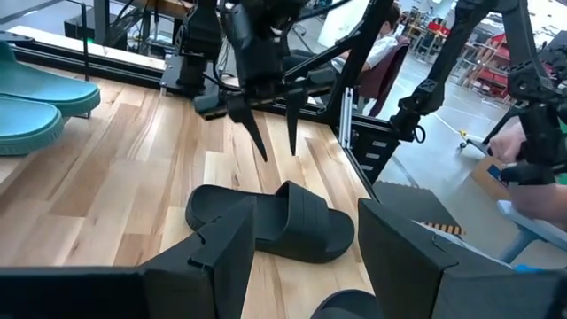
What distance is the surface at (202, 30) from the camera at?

0.596 m

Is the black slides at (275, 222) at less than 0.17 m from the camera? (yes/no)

no

